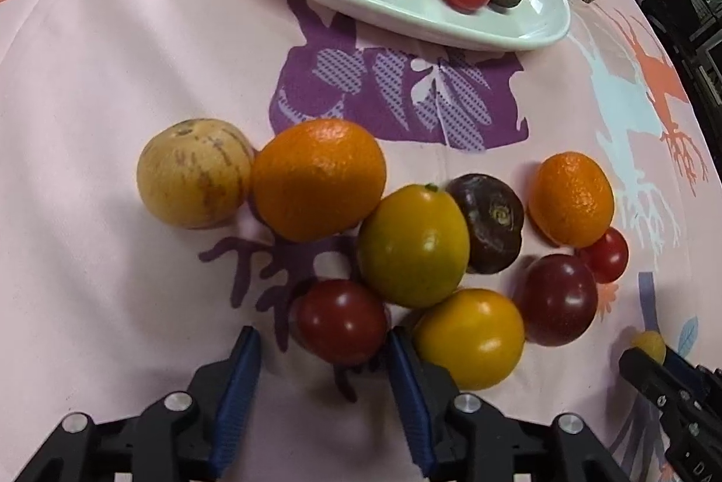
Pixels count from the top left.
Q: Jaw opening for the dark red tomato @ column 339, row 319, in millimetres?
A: 32mm.
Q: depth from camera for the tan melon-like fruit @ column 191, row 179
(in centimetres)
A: 10.1cm.
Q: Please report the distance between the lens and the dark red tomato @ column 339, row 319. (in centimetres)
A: 11.0cm.
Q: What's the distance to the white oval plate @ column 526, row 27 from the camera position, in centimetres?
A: 18.2cm.
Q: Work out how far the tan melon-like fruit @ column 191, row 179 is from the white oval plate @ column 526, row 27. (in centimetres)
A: 23.3cm.
